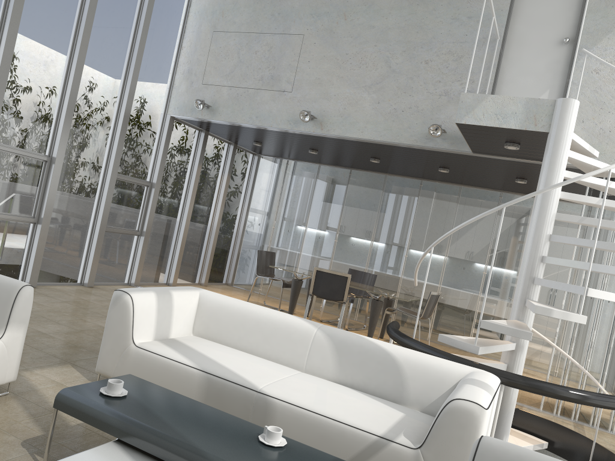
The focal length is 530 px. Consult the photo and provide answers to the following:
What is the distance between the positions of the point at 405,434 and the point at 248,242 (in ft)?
25.9

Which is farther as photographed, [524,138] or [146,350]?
[524,138]

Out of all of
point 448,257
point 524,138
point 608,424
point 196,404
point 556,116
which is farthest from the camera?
point 448,257

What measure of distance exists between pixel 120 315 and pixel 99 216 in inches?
159

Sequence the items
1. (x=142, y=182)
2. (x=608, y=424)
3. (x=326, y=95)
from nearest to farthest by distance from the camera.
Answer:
1. (x=608, y=424)
2. (x=326, y=95)
3. (x=142, y=182)

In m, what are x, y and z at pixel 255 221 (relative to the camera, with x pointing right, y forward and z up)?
(-1.03, 10.58, 0.17)

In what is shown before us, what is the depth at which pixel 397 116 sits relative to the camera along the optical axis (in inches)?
263

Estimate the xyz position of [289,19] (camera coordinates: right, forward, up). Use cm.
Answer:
(-25, 745, 295)

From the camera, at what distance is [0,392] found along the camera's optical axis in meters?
3.30

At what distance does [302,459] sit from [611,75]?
544cm

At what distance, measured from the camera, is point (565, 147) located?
15.4 ft

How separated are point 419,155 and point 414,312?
2.38 metres

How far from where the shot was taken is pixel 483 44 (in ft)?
20.8

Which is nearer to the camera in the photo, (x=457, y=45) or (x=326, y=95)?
(x=457, y=45)

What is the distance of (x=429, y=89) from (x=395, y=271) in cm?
369

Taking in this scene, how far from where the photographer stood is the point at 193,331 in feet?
14.0

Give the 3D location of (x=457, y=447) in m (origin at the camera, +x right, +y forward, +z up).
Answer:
(0.77, 2.72, -1.11)

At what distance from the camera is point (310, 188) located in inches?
400

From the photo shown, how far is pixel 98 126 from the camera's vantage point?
7138mm

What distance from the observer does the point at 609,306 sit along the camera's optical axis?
5781 mm

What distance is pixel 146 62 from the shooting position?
25.2ft

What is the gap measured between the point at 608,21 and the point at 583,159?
1.98m

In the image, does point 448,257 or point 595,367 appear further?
point 448,257
